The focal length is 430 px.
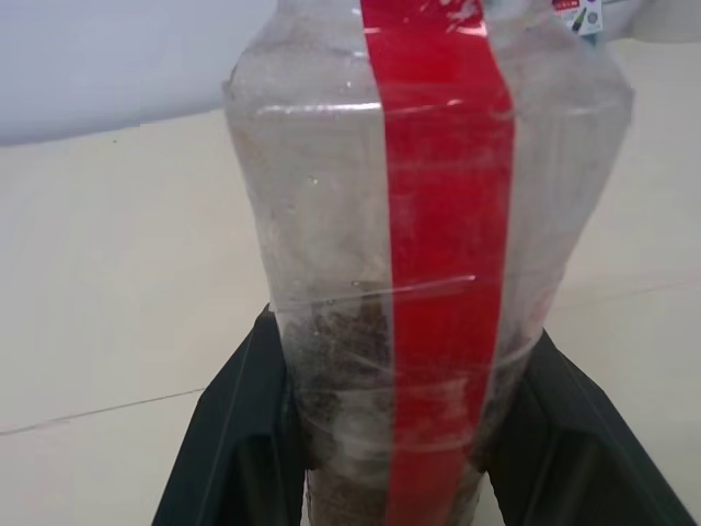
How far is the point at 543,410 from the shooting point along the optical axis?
2.39 inches

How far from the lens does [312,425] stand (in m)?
0.066

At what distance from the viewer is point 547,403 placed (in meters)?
0.061

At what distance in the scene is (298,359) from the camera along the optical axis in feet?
0.210

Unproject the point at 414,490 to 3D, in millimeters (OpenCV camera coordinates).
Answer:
(10, 35, 65)

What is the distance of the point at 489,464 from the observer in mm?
71

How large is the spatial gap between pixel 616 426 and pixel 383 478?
0.035m

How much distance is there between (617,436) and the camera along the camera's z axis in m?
0.061

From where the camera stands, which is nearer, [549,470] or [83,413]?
[549,470]

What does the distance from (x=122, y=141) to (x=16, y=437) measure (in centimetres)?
32.7

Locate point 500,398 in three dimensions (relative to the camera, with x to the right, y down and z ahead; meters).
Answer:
(0.022, 0.020, 0.064)

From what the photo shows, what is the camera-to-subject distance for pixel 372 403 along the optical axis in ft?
0.197

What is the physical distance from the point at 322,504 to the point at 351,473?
0.012 metres

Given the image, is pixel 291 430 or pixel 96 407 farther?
pixel 96 407

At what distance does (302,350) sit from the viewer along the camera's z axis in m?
0.062

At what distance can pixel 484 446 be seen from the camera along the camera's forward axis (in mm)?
67

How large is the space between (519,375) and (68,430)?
0.182 metres

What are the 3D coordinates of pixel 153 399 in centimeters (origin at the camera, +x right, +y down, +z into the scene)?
(-8.2, 5.6, 17.7)
